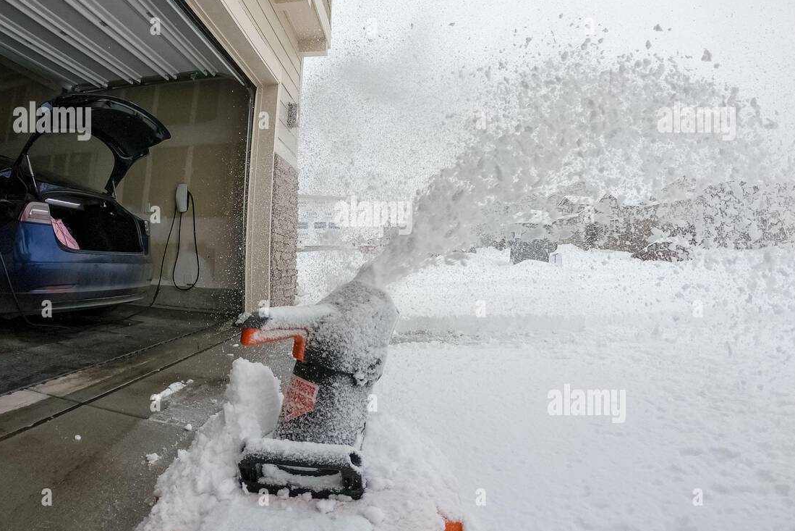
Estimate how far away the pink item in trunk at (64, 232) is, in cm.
304.7
